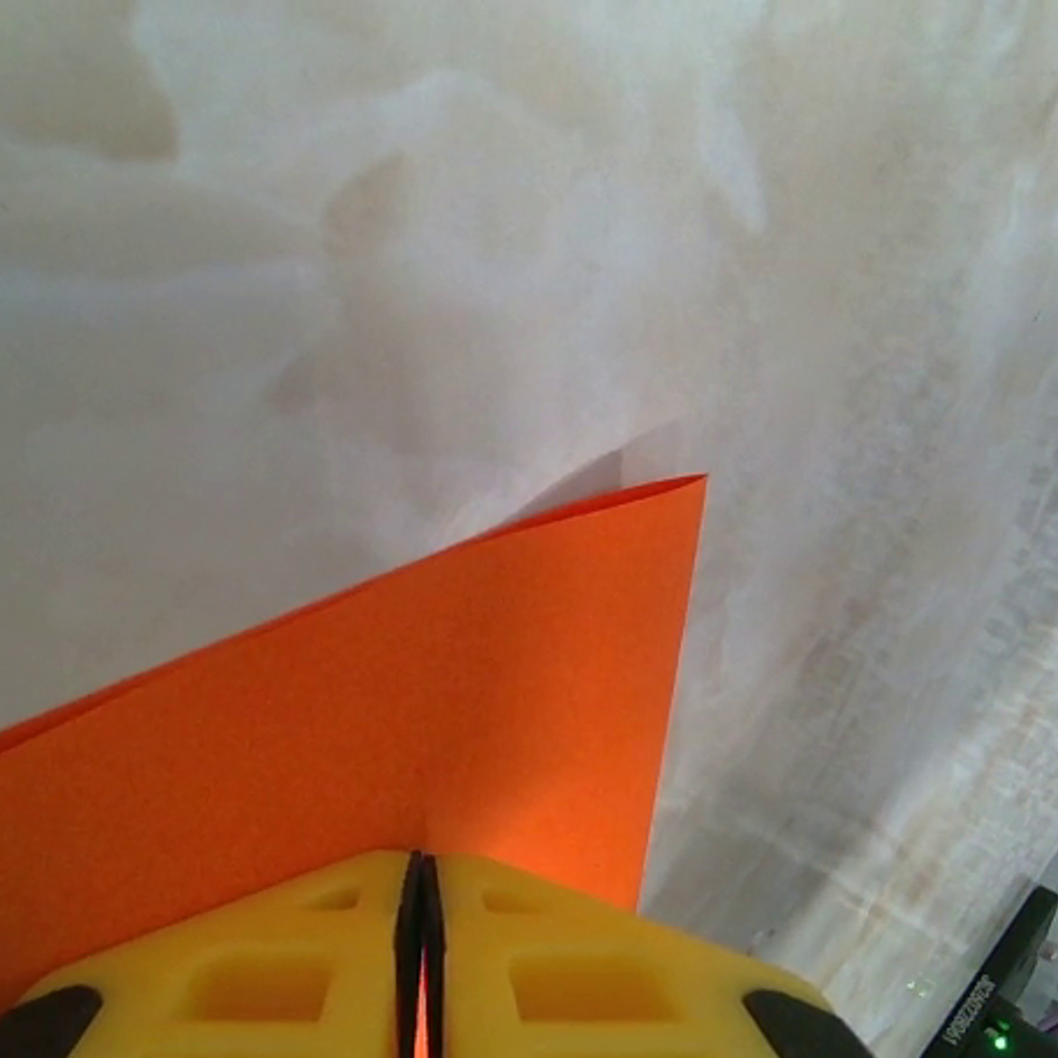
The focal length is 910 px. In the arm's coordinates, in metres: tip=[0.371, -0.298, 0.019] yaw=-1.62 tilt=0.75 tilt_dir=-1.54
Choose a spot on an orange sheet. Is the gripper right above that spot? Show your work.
Orange sheet: at (471, 700)
Where the gripper would land: (409, 886)
Error right in the picture ≈ 0.007 m
Error up in the picture ≈ 0.020 m
Picture right, in the arm's axes = (cos(yaw), sin(yaw)) = (cos(-1.62), sin(-1.62)) = (-0.049, -0.999)
Picture up, in the arm's axes = (-sin(yaw), cos(yaw)) = (0.999, -0.049)
Move = error right × picture right + error up × picture up = 0.007 × (-0.049, -0.999) + 0.020 × (0.999, -0.049) = (0.020, -0.008) m
Target = tip + move = (0.371, -0.298) + (0.020, -0.008) = (0.391, -0.306) m
Distance to move = √(0.020² + (-0.008)²) = 0.022 m
Lined up (within 0.02 m)? 0.022 ≥ 0.02, so no
